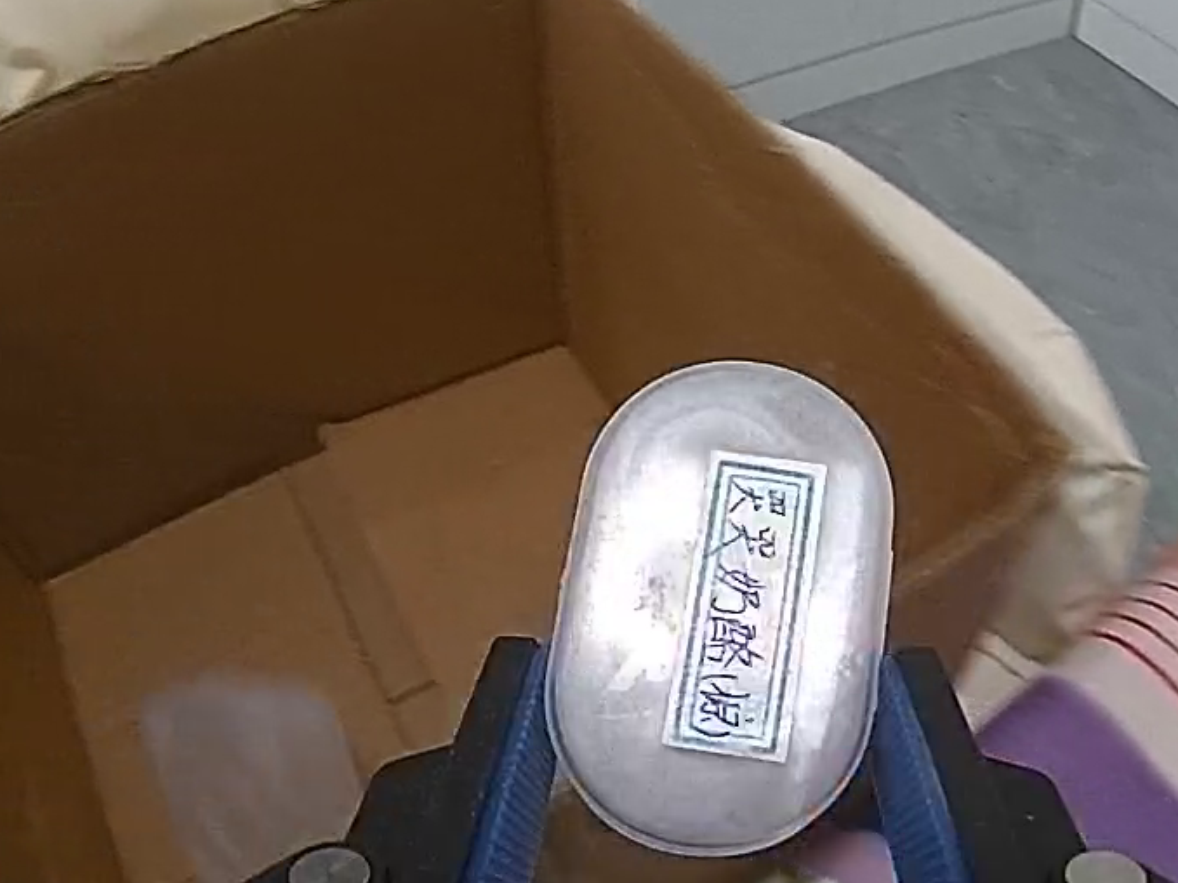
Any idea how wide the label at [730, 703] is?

Just about 12 millimeters.

